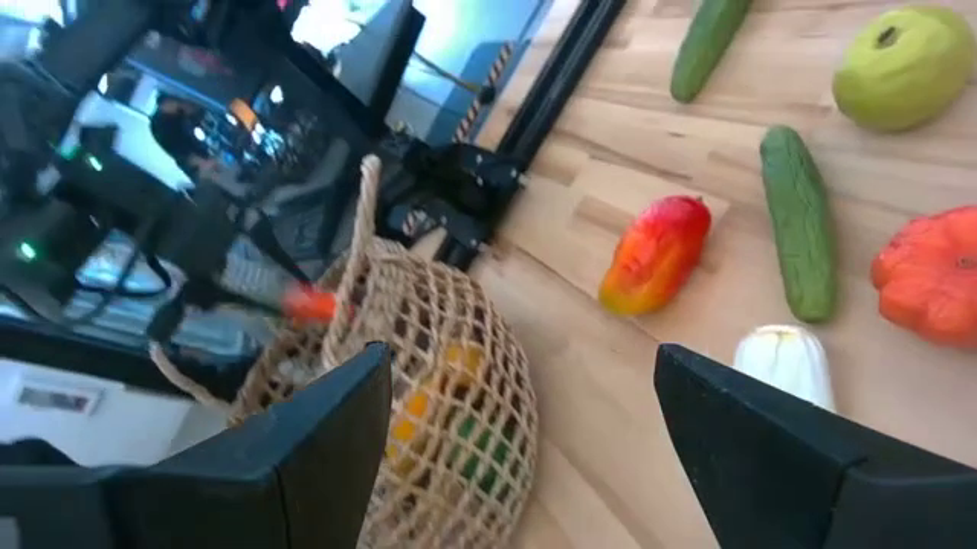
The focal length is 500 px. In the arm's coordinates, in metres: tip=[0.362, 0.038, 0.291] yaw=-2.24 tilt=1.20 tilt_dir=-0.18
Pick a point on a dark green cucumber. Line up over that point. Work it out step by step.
Dark green cucumber: at (791, 176)
Going straight down, the gripper lands at: (923, 515)
Offset right in the image ≈ 0.020 m (measured in the arm's xy plane; from this camera angle, the point appears left of the landing spot)
Offset up in the image ≈ 0.223 m
Image right, in the arm's axes = (cos(yaw), sin(yaw)) = (cos(-2.24), sin(-2.24)) = (-0.620, -0.784)
Image up, in the arm's axes = (-sin(yaw), cos(yaw)) = (0.784, -0.620)
Move = offset right × image right + offset up × image up = 0.020 × (-0.620, -0.784) + 0.223 × (0.784, -0.620) = (0.162, -0.154) m
Goal = tip + move = (0.362, 0.038) + (0.162, -0.154) = (0.524, -0.116) m
Length of the move = √(0.162² + (-0.154)²) = 0.224 m
Lined up before moving (within 0.02 m)? 0.224 ≥ 0.02, so no
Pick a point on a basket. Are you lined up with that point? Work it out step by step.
Basket: at (452, 485)
Going straight down, the gripper lands at: (923, 515)
Offset right in the image ≈ -0.279 m
Offset up in the image ≈ 0.045 m
Image right, in the arm's axes = (cos(yaw), sin(yaw)) = (cos(-2.24), sin(-2.24)) = (-0.620, -0.784)
Image up, in the arm's axes = (-sin(yaw), cos(yaw)) = (0.784, -0.620)
Move = offset right × image right + offset up × image up = -0.279 × (-0.620, -0.784) + 0.045 × (0.784, -0.620) = (0.208, 0.191) m
Goal = tip + move = (0.362, 0.038) + (0.208, 0.191) = (0.570, 0.229) m
Length of the move = √(0.208² + 0.191²) = 0.282 m
Lined up (within 0.02 m)? 0.282 ≥ 0.02, so no
